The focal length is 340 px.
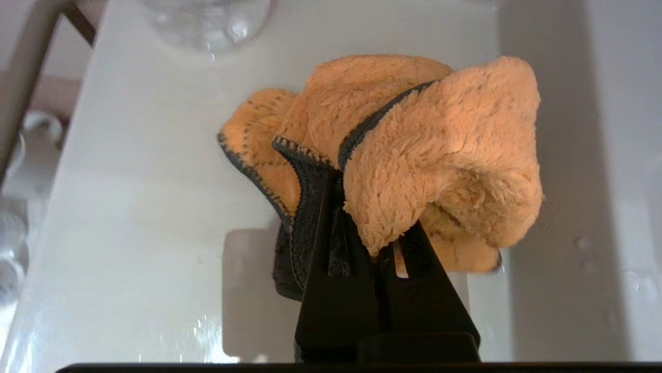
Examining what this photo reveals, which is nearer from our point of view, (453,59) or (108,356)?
(108,356)

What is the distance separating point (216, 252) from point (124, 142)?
2.86 inches

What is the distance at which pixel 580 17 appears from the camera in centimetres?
15.8

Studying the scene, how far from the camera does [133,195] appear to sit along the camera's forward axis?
0.16 metres

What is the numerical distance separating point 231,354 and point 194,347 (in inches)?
0.67

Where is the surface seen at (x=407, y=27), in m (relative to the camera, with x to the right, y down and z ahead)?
(0.049, -0.105, 0.214)

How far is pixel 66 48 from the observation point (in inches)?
6.91

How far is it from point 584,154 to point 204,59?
0.639 ft

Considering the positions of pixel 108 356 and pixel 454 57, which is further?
pixel 454 57

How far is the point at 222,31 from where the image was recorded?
19.2 centimetres

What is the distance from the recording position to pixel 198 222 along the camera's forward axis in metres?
0.17

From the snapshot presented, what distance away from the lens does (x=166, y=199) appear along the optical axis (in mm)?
165

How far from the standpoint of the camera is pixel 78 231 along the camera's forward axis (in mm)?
155

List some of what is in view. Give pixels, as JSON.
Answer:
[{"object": "towel", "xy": [439, 156]}]

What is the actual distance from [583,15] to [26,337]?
0.29m

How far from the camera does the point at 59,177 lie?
6.23 inches

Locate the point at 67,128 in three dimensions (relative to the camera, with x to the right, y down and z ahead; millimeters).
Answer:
(-130, -31, 165)
